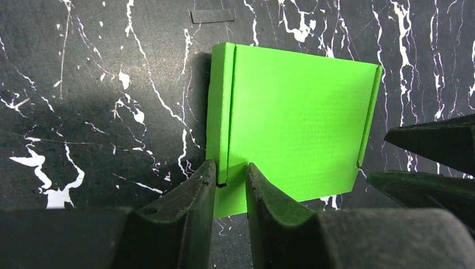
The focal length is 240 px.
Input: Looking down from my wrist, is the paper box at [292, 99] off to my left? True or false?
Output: False.
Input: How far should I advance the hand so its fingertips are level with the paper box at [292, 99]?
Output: About 3.4 cm, forward only.
